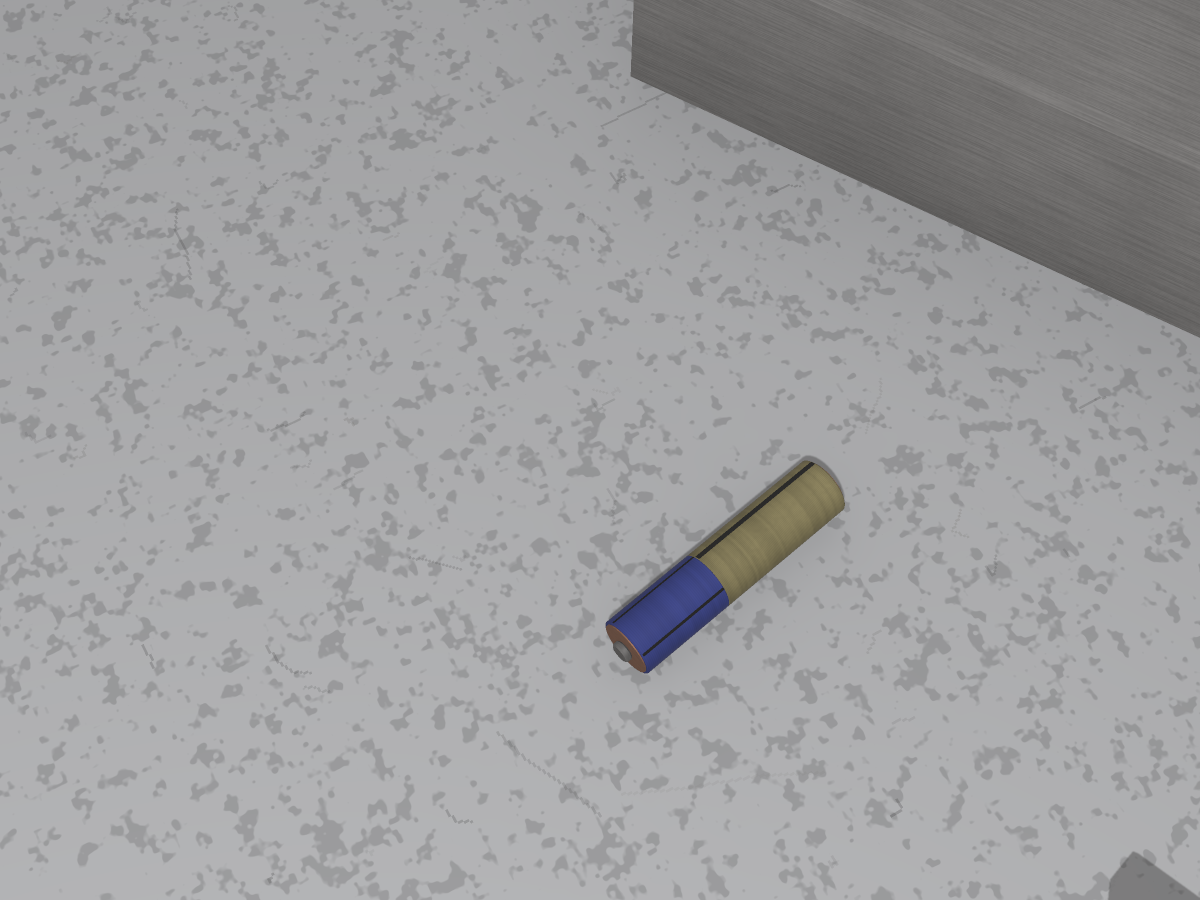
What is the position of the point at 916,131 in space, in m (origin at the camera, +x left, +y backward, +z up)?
(-0.055, -0.299, 0.055)

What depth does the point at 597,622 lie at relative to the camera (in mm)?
281

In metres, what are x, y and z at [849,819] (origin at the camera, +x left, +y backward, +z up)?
(-0.039, -0.267, -0.057)

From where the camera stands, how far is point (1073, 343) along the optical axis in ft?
0.999

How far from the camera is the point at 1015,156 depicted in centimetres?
29.1

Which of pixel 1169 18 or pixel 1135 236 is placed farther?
pixel 1169 18

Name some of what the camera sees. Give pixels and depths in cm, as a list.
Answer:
- battery [724, 566]: 27.4 cm

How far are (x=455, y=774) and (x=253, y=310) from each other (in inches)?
3.64

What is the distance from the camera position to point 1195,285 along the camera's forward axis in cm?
29.4

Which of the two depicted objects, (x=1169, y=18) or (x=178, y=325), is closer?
(x=178, y=325)

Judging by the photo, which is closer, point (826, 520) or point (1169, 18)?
point (826, 520)

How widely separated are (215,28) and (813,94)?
0.385 feet

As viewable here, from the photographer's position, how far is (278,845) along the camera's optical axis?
0.264 meters

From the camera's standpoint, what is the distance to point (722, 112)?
32.4 centimetres

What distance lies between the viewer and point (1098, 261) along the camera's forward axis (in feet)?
0.992

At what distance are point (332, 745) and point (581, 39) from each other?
0.478 feet

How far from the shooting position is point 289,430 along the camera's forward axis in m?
0.295
